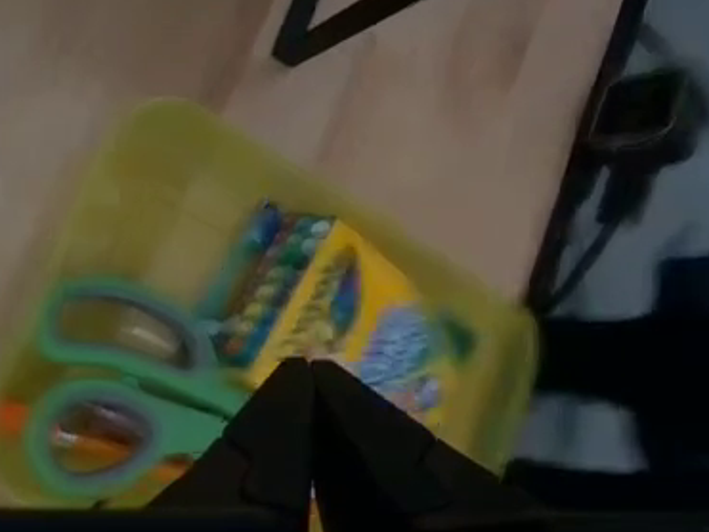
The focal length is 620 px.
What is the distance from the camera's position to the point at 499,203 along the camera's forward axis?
0.351 meters

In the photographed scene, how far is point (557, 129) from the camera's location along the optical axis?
14.90 inches

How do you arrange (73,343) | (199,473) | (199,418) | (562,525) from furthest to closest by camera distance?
1. (199,418)
2. (73,343)
3. (199,473)
4. (562,525)

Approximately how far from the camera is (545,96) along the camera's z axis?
1.218 ft

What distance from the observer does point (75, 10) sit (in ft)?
0.709

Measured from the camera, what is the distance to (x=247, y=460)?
6.6 cm

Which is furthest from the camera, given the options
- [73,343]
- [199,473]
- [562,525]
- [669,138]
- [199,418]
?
[669,138]

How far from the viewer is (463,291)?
1.022 ft

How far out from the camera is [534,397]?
14.21 inches

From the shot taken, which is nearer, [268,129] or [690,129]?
[268,129]

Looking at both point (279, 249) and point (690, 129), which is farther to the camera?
point (690, 129)

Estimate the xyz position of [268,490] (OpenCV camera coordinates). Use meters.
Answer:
(-0.009, 0.022, 0.060)

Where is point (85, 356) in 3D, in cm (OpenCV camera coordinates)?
(-9.2, 3.1, 19.9)

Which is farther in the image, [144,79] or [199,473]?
[144,79]

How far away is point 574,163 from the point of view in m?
0.384

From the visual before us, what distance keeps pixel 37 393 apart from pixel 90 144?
9.3 centimetres

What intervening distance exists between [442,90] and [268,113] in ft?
0.336

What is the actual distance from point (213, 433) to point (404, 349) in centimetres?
9.0

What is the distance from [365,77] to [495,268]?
0.414ft

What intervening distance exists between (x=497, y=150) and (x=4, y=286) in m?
0.256

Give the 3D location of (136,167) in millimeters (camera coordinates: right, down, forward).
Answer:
(-84, -38, 231)

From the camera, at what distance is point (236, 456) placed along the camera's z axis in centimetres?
6.7

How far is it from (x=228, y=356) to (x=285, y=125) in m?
0.104
